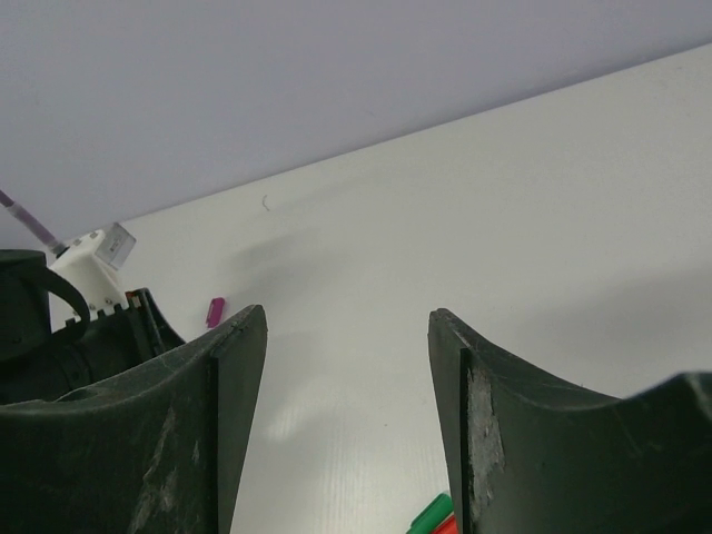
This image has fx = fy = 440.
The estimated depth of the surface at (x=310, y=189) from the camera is 23.0 in.
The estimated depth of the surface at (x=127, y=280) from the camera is 23.7 in.
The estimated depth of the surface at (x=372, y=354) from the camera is 15.9 in.
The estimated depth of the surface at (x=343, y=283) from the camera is 18.4 in.
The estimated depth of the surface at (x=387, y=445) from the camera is 13.8 in.
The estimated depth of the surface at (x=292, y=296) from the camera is 19.0 in.
